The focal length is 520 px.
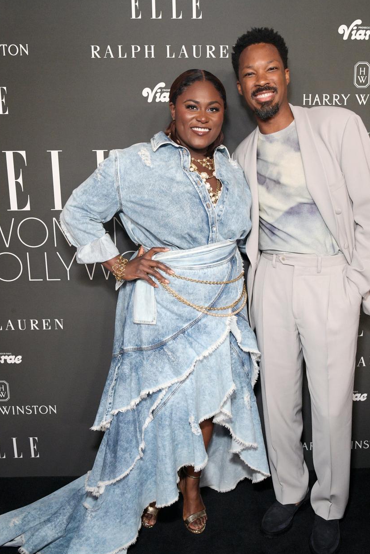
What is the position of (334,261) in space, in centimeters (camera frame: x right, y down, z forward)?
(64, -7, 220)

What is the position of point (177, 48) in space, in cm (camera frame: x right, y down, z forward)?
(-4, -106, 243)

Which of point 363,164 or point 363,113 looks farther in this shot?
point 363,113

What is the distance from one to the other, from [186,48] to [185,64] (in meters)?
0.07

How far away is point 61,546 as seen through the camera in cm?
221

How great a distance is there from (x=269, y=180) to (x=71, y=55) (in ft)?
3.60

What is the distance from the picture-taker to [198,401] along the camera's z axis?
2.18 meters

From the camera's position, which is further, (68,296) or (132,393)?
(68,296)

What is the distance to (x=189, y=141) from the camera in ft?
6.95

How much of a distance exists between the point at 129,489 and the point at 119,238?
1.18m

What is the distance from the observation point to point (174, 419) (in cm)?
215

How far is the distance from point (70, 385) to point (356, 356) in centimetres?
153

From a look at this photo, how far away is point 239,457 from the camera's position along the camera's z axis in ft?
8.48

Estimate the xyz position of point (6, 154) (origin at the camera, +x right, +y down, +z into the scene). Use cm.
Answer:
(-85, -59, 250)

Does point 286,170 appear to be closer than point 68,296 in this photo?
Yes

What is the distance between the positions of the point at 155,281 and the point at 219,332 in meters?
0.34

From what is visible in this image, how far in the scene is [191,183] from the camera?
2.10 m

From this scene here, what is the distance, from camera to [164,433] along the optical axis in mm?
2139

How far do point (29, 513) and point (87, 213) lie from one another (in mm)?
1414

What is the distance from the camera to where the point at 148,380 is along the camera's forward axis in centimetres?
214

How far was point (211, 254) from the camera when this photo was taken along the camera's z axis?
215 centimetres
